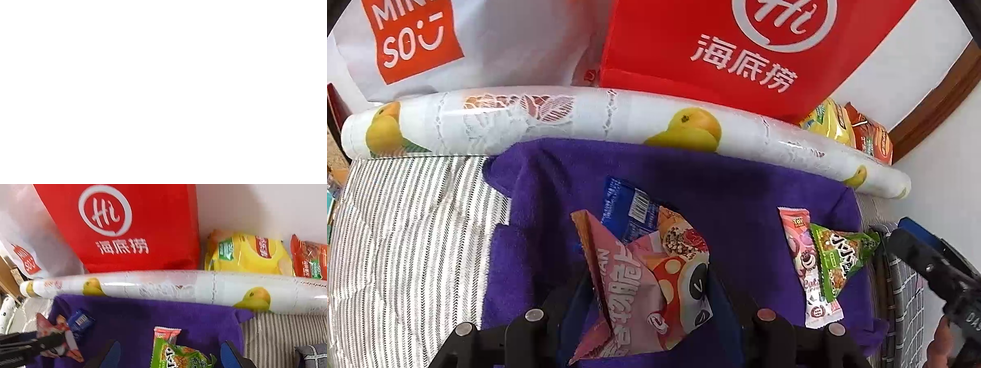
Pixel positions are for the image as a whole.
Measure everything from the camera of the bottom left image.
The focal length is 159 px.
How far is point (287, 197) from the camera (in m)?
0.191
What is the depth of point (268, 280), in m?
0.182
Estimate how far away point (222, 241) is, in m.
0.252
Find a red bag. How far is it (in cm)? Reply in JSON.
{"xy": [121, 202], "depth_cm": 16.0}
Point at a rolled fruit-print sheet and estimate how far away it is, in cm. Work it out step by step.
Pixel: (193, 287)
Opposite edges: (193, 302), (195, 270)
Apparent size = √((195 − 193)² + (302 − 270)²) = 32 px
True size ≈ 4.3 cm
Depth = focal length × true size ÷ apparent size = 159 × 4.3 ÷ 32 = 21.4 cm
